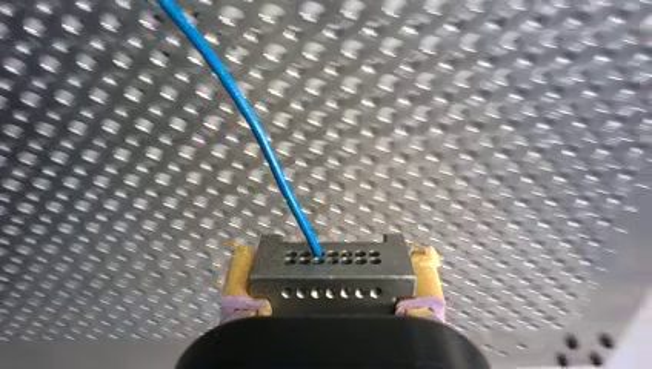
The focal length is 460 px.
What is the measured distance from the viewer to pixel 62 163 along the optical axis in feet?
0.95

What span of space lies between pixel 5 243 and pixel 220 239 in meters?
0.16

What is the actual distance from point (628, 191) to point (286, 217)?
0.717 feet

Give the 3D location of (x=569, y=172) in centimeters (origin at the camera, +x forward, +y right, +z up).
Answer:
(28.5, 14.8, 1.5)

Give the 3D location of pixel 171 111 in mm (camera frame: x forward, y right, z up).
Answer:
(263, -89, 49)

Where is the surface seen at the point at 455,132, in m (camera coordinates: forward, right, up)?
(0.269, 0.074, 0.037)

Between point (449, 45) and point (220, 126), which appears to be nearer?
point (449, 45)

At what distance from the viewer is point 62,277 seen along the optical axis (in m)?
0.36

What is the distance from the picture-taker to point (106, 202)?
1.010 ft

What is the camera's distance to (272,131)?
27.1cm

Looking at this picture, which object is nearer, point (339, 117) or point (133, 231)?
point (339, 117)

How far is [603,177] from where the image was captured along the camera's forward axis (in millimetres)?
286

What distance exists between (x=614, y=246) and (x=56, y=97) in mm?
369

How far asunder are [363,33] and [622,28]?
127mm

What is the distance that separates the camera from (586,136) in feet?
0.88

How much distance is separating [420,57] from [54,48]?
0.622ft

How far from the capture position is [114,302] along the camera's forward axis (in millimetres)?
376

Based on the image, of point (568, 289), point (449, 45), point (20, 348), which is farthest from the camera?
point (20, 348)

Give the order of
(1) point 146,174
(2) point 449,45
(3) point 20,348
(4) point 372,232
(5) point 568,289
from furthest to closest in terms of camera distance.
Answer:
(3) point 20,348, (5) point 568,289, (4) point 372,232, (1) point 146,174, (2) point 449,45

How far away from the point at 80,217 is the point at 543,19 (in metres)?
0.30

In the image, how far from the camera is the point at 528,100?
0.25 metres

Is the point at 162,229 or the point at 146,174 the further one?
the point at 162,229

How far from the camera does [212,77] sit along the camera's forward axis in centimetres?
24.9
